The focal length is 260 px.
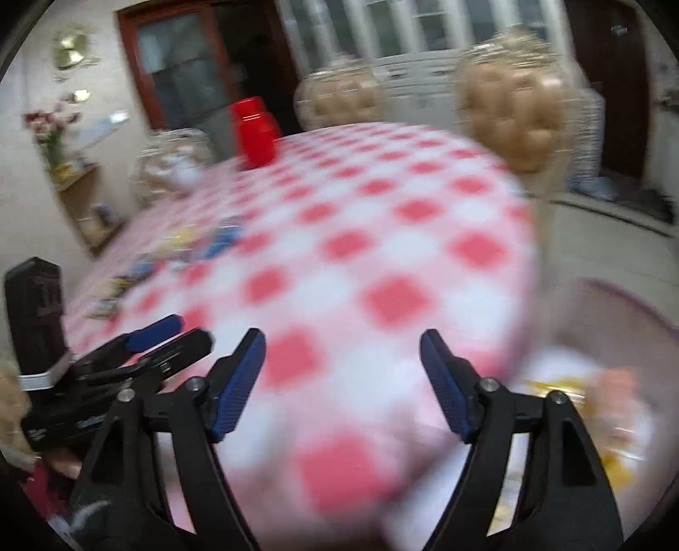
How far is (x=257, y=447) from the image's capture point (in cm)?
15.8

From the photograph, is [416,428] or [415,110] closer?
[416,428]

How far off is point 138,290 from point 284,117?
2.562 metres

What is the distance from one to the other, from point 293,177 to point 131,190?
1.356 metres

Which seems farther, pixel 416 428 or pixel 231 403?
pixel 416 428

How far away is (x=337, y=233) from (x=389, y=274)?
0.371 feet

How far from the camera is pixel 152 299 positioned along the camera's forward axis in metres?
0.358

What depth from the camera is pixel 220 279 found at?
0.340 m

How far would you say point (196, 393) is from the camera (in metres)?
0.070

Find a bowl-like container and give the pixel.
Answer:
(594, 381)

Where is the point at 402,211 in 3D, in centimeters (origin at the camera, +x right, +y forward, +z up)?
(8.2, 34.8, 7.3)

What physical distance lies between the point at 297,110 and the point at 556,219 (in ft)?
7.990

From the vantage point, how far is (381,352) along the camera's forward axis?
0.659ft

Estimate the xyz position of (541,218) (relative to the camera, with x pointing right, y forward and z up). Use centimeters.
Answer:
(63.5, 65.1, 14.8)

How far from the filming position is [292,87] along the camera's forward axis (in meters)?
2.077

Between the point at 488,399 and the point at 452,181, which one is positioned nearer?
the point at 488,399

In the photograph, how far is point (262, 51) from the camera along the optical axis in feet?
6.403

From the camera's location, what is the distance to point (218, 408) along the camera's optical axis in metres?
0.068
